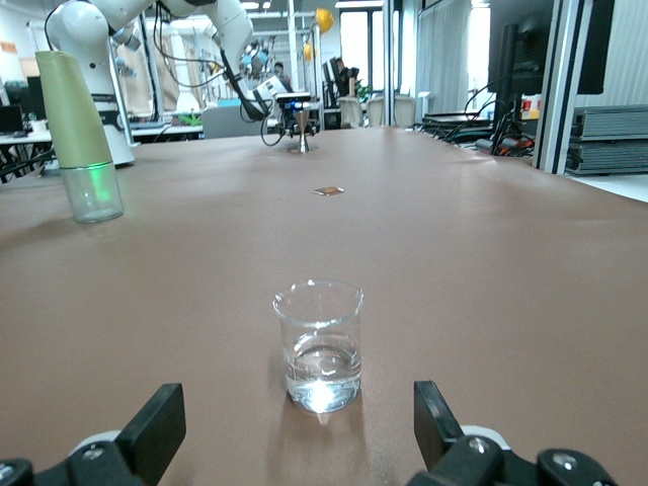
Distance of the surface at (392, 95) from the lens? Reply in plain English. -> The surface at (392, 95) lies at roughly 68 inches from the camera.
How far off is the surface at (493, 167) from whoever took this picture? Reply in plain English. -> The distance between the lens and the surface at (493, 167) is 32 inches.
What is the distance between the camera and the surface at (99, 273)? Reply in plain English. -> In this image, the depth of the surface at (99, 273) is roughly 16 inches.
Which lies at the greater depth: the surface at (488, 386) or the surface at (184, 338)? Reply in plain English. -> Of the pair the surface at (488, 386) and the surface at (184, 338), the one farther out is the surface at (184, 338).
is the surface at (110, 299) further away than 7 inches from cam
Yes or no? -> yes
